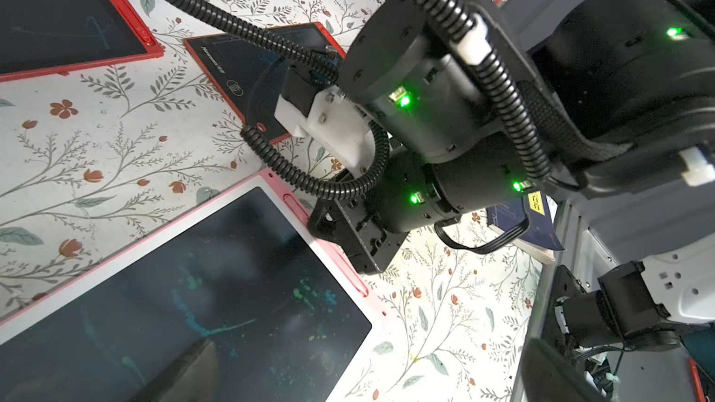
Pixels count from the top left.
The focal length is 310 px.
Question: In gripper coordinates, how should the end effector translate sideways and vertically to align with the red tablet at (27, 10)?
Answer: left 28.9 centimeters / up 8.5 centimeters

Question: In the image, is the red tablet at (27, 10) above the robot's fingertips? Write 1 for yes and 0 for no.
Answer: 1

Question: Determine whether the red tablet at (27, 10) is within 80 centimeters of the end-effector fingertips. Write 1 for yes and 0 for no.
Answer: 1

